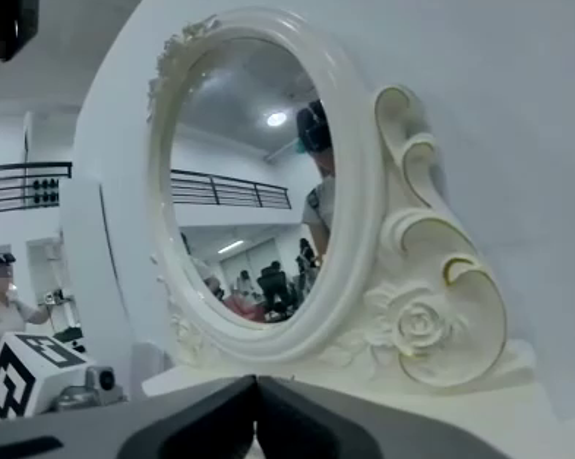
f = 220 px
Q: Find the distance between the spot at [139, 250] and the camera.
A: 72.5 cm, roughly.
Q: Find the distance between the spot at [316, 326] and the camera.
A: 25.3 cm, roughly.
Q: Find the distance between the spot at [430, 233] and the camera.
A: 19.3 cm, roughly.
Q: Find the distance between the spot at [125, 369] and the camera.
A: 81.5 cm, roughly.
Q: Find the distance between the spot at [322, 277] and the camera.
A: 25.1 cm, roughly.
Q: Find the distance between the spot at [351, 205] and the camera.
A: 22.9 cm, roughly.
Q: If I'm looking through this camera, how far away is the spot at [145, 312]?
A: 74.8 cm or so.
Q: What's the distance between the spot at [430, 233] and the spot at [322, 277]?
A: Around 12.2 cm, point to point.
